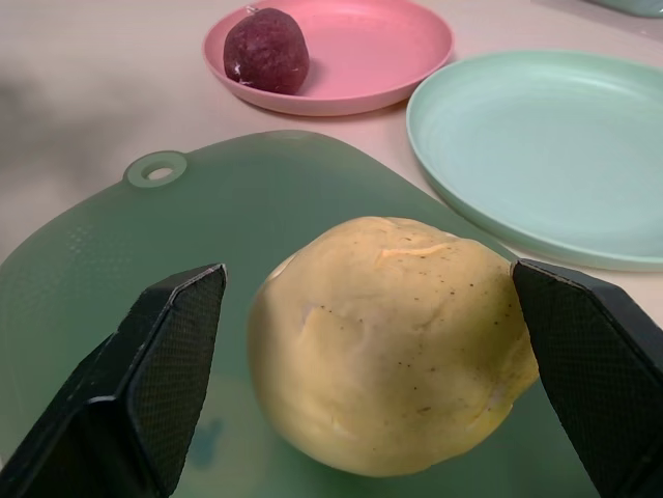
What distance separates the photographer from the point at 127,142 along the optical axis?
27.1 centimetres

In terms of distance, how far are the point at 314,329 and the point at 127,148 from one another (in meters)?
0.233

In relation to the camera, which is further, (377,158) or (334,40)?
(334,40)

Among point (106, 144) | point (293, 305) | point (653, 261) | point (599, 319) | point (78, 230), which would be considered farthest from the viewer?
point (106, 144)

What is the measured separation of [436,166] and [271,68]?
13.0cm

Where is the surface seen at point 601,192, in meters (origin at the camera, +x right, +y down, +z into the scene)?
(0.152, -0.031, 0.221)

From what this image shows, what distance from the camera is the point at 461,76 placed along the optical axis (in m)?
0.289

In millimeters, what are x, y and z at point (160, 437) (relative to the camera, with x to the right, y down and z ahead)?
(-26, 30, 64)

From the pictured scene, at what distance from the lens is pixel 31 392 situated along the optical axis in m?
0.160

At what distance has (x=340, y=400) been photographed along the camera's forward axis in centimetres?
8.6

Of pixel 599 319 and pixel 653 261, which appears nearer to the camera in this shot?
pixel 599 319

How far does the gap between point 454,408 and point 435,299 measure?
0.023 m

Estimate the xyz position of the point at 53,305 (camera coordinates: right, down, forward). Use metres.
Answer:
(-0.125, 0.026, 0.186)

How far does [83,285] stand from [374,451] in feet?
0.545

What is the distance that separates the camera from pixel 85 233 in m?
0.214

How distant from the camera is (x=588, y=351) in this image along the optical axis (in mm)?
70

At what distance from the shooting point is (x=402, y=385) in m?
0.085

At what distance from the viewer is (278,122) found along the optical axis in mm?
279

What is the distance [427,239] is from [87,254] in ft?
0.588

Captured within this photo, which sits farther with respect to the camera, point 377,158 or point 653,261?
point 377,158

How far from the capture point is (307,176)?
0.237 m

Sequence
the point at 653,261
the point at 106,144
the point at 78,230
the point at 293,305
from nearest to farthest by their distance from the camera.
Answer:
the point at 293,305 → the point at 653,261 → the point at 78,230 → the point at 106,144

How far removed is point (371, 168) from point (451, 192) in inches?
2.07
